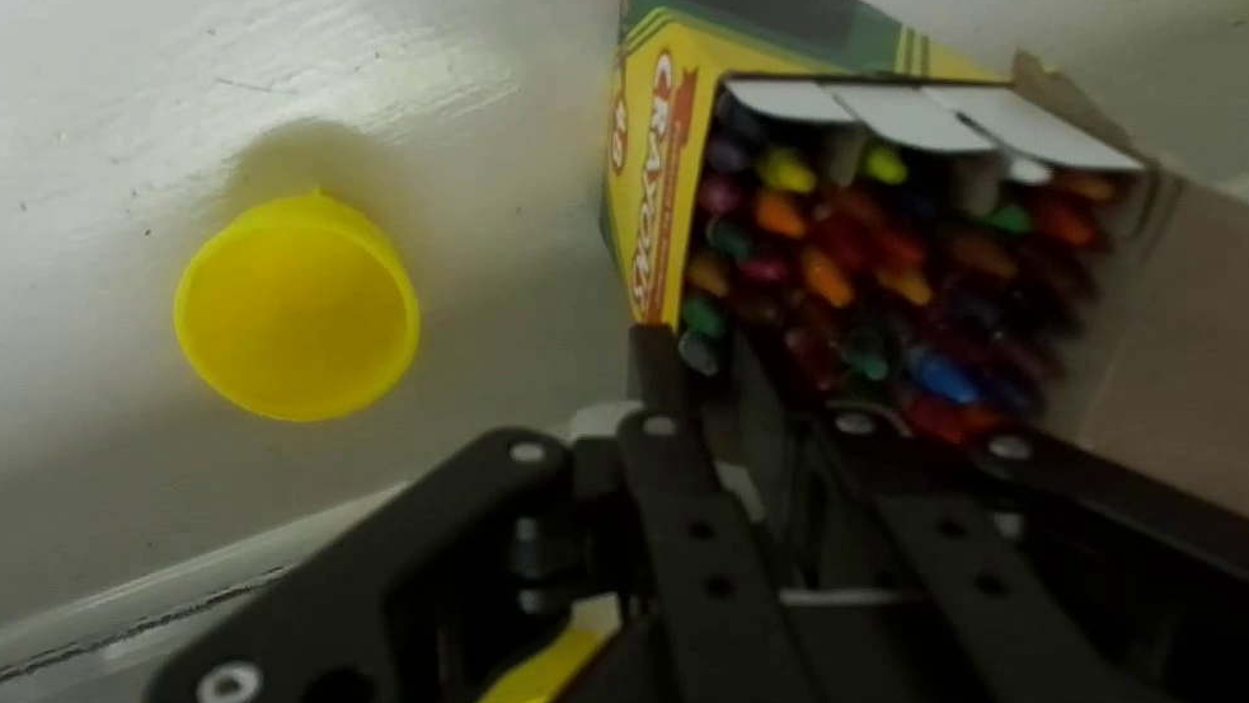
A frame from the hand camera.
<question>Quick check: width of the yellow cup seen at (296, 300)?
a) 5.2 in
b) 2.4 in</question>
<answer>b</answer>
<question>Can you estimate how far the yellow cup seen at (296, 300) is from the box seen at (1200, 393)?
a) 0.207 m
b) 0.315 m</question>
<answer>a</answer>
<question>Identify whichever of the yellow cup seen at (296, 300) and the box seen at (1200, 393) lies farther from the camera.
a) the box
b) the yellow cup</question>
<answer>b</answer>
